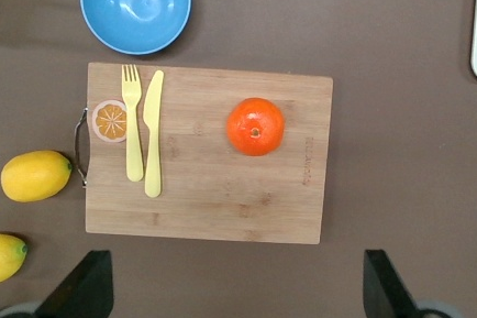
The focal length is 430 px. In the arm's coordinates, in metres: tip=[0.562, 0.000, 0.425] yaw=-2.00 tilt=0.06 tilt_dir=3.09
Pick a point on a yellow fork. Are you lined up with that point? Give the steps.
Yellow fork: at (132, 92)
Where the gripper would land: (252, 106)
Gap right in the image ≈ -0.160 m
Gap up in the image ≈ 0.016 m
Image right, in the arm's axes = (cos(yaw), sin(yaw)) = (cos(-2.00), sin(-2.00)) = (-0.416, -0.909)
Image up, in the arm's axes = (-sin(yaw), cos(yaw)) = (0.909, -0.416)
Move = gap right × image right + gap up × image up = -0.160 × (-0.416, -0.909) + 0.016 × (0.909, -0.416) = (0.081, 0.139) m
New position = tip + move = (0.562, 0.000) + (0.081, 0.139) = (0.643, 0.139) m
Distance to move = √(0.081² + 0.139²) = 0.161 m
Lined up (within 0.02 m)? 0.161 ≥ 0.02, so no
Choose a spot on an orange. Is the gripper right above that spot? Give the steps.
Orange: at (256, 121)
Where the gripper would land: (252, 106)
Gap right in the image ≈ 0.005 m
Gap up in the image ≈ -0.018 m
Image right, in the arm's axes = (cos(yaw), sin(yaw)) = (cos(-2.00), sin(-2.00)) = (-0.416, -0.909)
Image up, in the arm's axes = (-sin(yaw), cos(yaw)) = (0.909, -0.416)
Move = gap right × image right + gap up × image up = 0.005 × (-0.416, -0.909) + (-0.018) × (0.909, -0.416) = (-0.018, 0.003) m
New position = tip + move = (0.562, 0.000) + (-0.018, 0.003) = (0.544, 0.003) m
Distance to move = √((-0.018)² + 0.003²) = 0.018 m
Lined up (within 0.02 m)? 0.018 < 0.02, so yes
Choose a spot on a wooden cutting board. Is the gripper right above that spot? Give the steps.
Wooden cutting board: at (222, 195)
Where the gripper would land: (252, 106)
Gap right in the image ≈ -0.045 m
Gap up in the image ≈ -0.130 m
Image right, in the arm's axes = (cos(yaw), sin(yaw)) = (cos(-2.00), sin(-2.00)) = (-0.416, -0.909)
Image up, in the arm's axes = (-sin(yaw), cos(yaw)) = (0.909, -0.416)
Move = gap right × image right + gap up × image up = -0.045 × (-0.416, -0.909) + (-0.130) × (0.909, -0.416) = (-0.099, 0.095) m
New position = tip + move = (0.562, 0.000) + (-0.099, 0.095) = (0.463, 0.095) m
Distance to move = √((-0.099)² + 0.095²) = 0.137 m
Lined up (within 0.02 m)? 0.137 ≥ 0.02, so no
